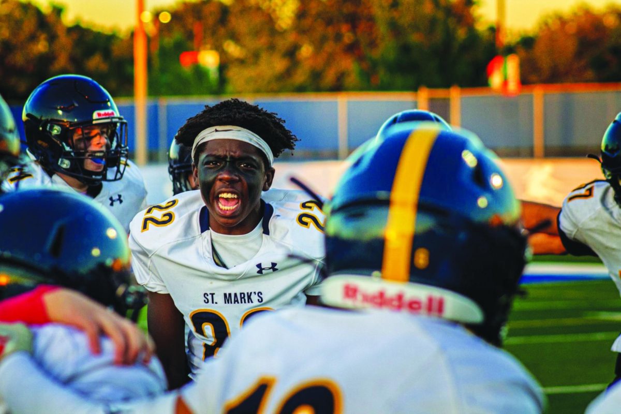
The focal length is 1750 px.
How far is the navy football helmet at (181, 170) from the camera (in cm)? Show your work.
Edge pixels: (173, 137), (180, 193)
Physical size ≈ 29.1 cm
Apparent size = √((180 - 173)² + (193 - 137)²) = 56 px
Depth = focal length × physical size / apparent size = 1750 × 29.1 / 56 = 909.4 cm
